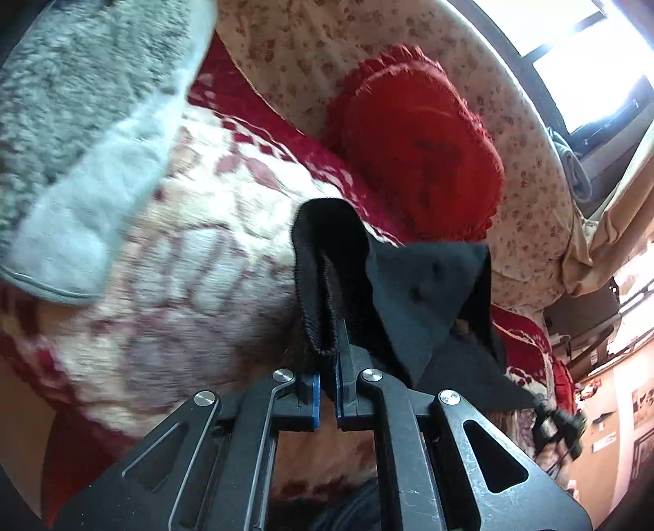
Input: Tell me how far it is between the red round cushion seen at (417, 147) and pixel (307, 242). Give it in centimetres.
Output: around 36.2 centimetres
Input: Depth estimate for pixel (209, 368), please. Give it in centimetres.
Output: around 13.0 centimetres
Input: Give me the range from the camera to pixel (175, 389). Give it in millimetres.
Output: around 113 millimetres
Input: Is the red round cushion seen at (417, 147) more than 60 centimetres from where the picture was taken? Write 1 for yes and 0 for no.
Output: 0
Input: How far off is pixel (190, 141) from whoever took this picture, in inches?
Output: around 7.6 inches
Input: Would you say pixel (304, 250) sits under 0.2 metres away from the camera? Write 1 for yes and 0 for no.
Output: 1
